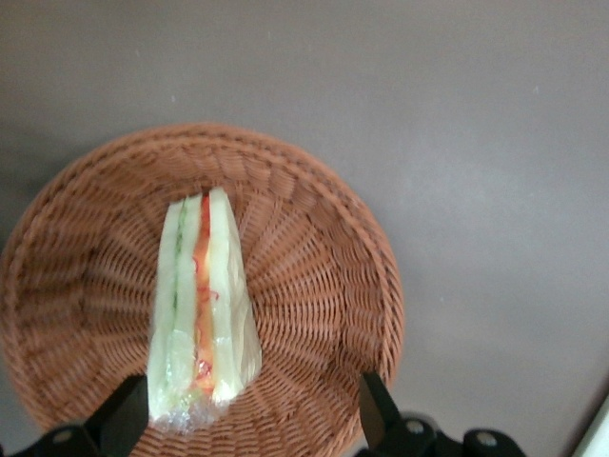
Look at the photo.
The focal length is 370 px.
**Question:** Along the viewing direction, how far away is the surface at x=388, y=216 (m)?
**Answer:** 0.320

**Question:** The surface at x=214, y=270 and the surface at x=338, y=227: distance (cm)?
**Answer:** 10.1

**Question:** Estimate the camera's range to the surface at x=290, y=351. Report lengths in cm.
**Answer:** 31.6

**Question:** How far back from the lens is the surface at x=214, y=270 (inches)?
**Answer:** 9.1

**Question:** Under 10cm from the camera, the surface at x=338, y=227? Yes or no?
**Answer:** no

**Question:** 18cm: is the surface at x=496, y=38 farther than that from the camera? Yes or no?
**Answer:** yes

